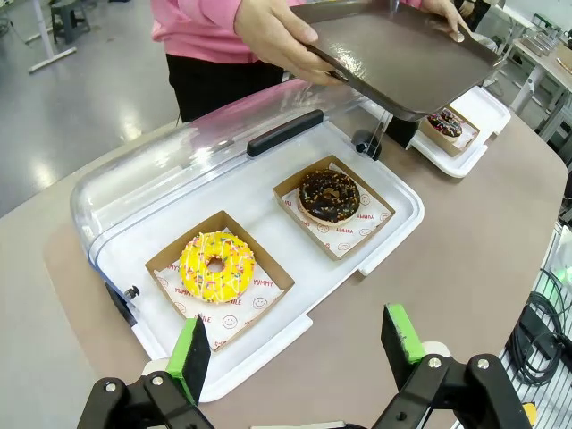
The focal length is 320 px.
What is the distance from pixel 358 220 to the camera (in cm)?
48.6

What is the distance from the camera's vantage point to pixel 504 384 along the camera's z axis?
73 mm

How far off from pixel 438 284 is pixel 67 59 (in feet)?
10.423

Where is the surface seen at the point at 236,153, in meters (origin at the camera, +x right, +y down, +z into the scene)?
(-0.045, -0.060, 0.288)

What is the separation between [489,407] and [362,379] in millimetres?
341

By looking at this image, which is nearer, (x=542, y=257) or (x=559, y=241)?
(x=542, y=257)

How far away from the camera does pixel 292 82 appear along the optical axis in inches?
15.07

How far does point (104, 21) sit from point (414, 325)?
3.766 metres

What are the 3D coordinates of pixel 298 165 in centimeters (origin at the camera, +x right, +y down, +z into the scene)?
(2.2, -8.9, 53.4)

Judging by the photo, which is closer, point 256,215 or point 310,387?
point 310,387

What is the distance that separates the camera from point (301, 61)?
318 mm

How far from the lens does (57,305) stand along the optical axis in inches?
14.62

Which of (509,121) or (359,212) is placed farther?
(509,121)

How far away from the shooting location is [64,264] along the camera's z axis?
399mm

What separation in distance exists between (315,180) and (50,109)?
92.07 inches

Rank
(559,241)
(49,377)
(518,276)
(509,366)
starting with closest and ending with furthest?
(49,377) < (518,276) < (509,366) < (559,241)

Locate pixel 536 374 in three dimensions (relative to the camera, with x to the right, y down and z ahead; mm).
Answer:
(575, 357, 514)

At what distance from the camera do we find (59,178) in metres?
1.551

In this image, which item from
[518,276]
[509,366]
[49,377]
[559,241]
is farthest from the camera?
[559,241]

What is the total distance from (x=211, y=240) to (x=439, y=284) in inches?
13.56

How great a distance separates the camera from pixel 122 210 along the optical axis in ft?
0.833

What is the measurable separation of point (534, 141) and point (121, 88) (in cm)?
238.9

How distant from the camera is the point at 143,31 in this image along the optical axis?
245.8cm
